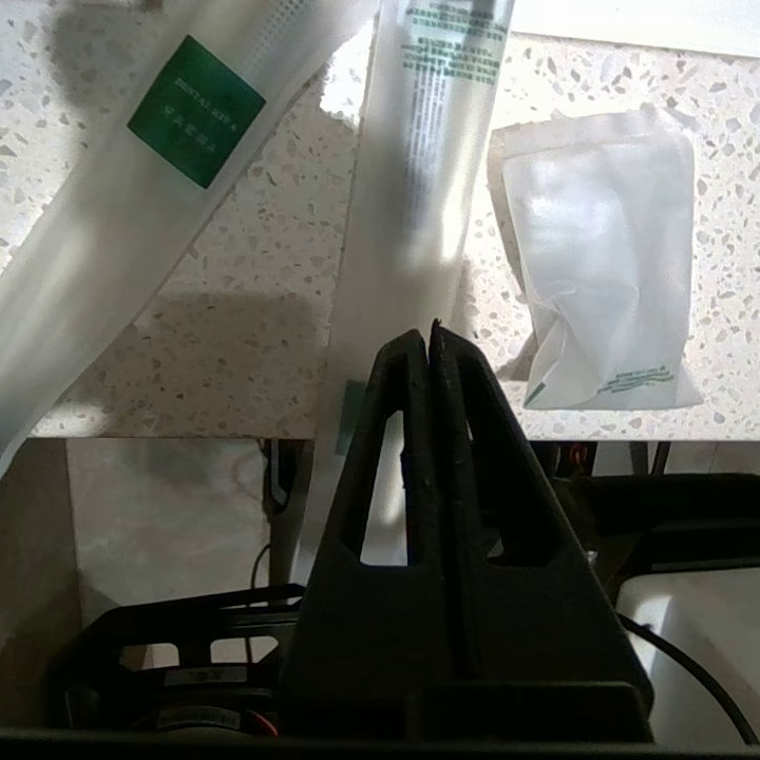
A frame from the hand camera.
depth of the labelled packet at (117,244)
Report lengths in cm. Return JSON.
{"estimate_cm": 18.2}

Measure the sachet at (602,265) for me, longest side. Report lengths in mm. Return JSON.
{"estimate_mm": 86}

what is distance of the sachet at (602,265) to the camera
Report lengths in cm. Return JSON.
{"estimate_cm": 19.6}

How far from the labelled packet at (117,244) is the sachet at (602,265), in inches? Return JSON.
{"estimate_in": 5.3}

